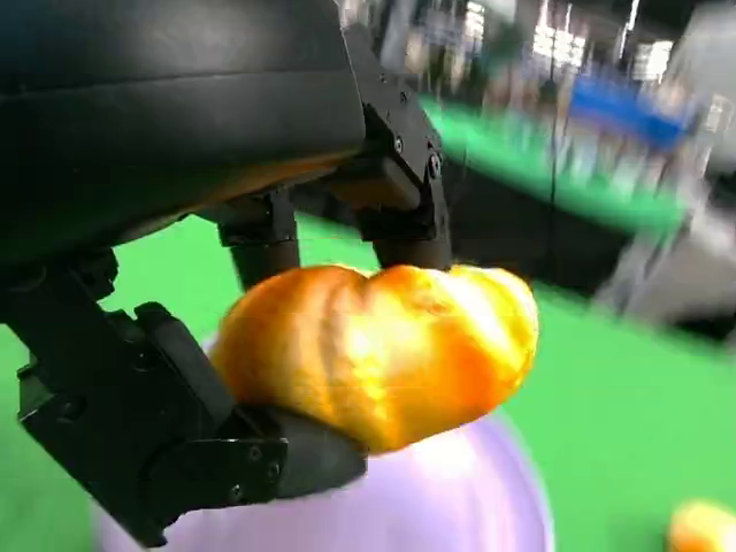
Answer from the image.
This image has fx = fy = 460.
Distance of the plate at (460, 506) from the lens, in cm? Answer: 23.5 centimetres
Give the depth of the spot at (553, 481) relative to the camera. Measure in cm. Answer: 28.2 centimetres
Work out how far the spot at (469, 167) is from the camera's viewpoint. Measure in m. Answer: 1.033 metres
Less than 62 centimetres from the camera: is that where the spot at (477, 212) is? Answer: no
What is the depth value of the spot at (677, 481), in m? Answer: 0.320 metres
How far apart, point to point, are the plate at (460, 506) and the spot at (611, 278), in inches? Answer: 37.3 inches
